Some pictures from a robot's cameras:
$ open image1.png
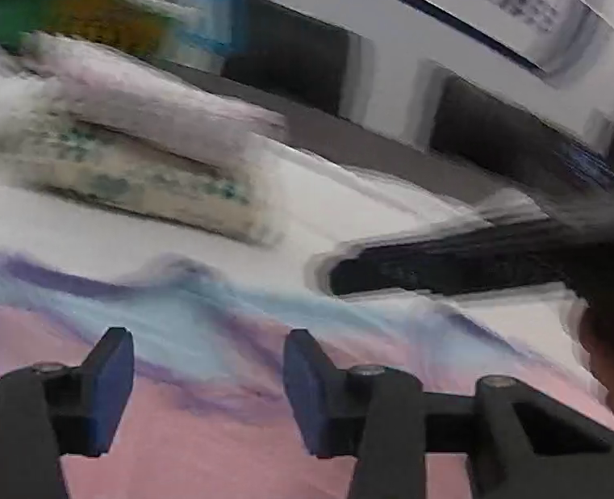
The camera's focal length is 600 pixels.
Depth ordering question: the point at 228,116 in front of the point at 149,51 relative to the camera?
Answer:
Yep
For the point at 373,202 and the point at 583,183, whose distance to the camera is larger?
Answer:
The point at 583,183
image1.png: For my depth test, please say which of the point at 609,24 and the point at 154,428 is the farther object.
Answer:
The point at 609,24
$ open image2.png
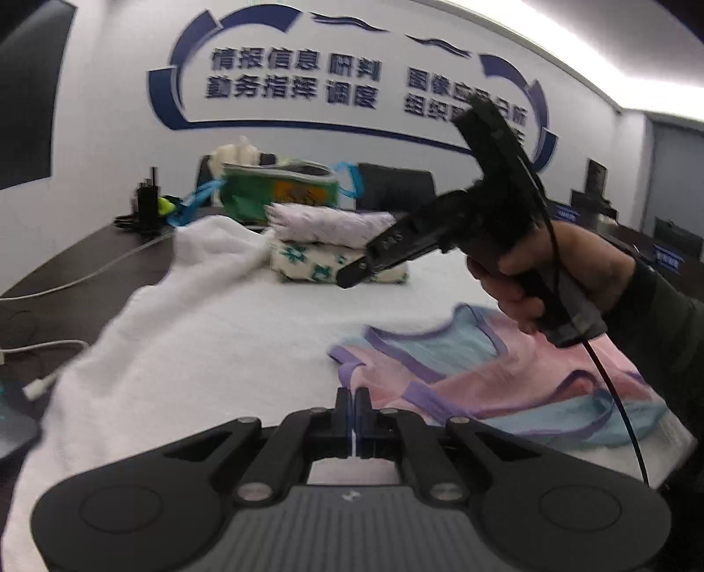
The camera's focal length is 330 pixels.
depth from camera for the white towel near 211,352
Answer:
27.9cm
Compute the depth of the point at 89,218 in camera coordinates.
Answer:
203.2cm
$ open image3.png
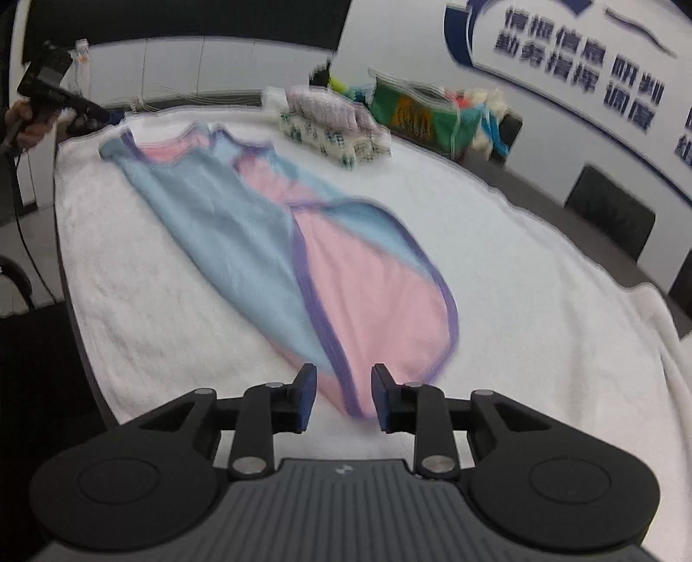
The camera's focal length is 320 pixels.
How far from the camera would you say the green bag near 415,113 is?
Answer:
71.7cm
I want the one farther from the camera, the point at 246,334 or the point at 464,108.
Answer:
The point at 464,108
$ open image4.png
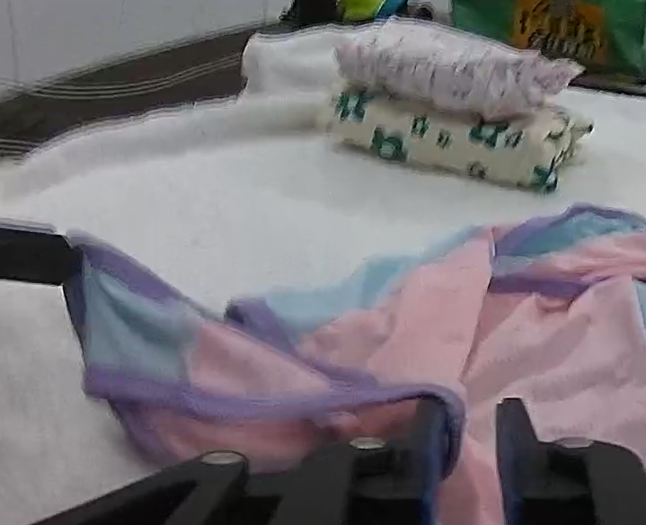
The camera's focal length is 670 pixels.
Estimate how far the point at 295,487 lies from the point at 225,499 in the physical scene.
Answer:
1.0cm
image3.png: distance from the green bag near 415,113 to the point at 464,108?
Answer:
12.8cm
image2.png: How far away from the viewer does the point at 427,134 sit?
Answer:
248.0cm
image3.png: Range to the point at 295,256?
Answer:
26.9cm
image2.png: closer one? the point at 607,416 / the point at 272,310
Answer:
The point at 607,416
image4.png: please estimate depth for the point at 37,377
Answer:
26.1cm
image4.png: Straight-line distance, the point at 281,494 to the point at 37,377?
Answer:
21.1cm
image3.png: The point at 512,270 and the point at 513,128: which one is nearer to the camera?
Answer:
The point at 512,270
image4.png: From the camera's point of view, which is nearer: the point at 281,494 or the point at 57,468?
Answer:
The point at 281,494
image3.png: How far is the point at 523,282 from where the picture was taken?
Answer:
35.4cm
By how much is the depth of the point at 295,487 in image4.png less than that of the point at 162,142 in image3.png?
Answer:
34.2cm
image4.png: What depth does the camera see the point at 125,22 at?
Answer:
231.5cm
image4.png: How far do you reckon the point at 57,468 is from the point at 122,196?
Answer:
28.3cm
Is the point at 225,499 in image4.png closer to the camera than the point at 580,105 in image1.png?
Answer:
Yep
